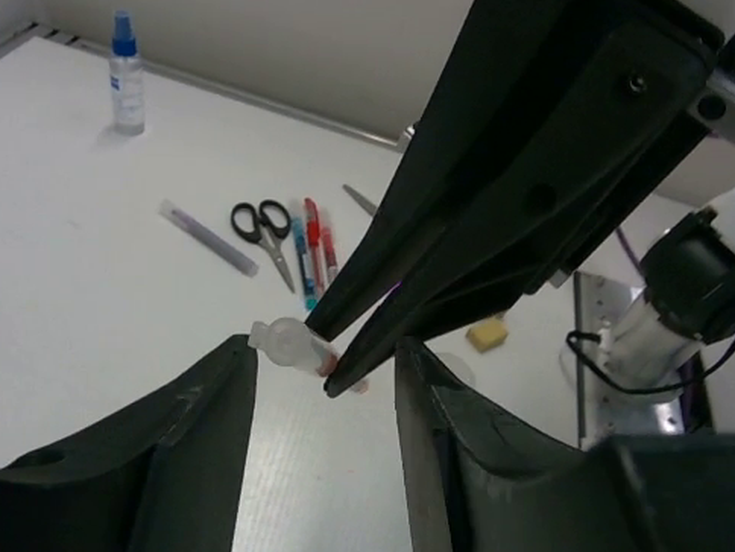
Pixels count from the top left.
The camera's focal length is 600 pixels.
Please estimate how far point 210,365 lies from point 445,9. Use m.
0.673
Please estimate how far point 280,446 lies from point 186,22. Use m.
0.590
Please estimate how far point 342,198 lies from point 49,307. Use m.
0.307
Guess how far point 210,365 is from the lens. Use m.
0.119
